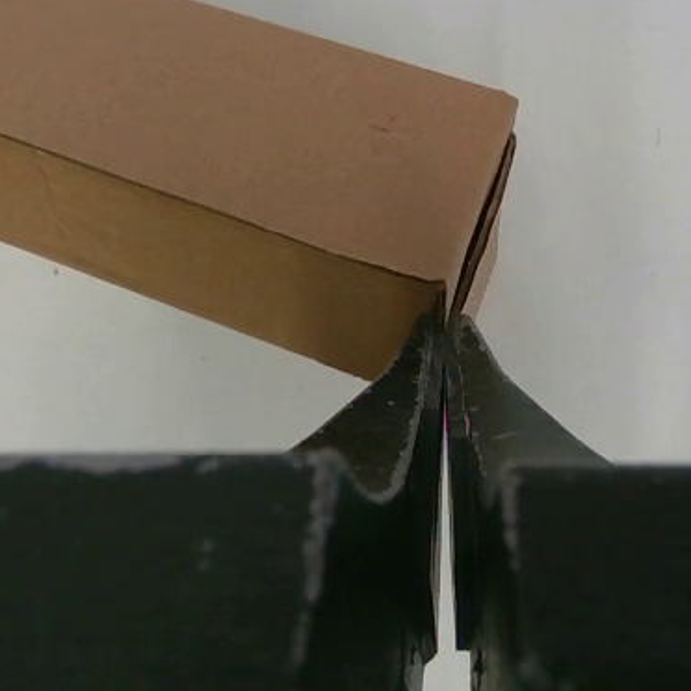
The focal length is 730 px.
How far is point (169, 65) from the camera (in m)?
0.163
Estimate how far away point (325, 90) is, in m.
0.162
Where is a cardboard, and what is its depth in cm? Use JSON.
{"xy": [290, 186], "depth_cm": 14.9}
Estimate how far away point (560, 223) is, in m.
0.337
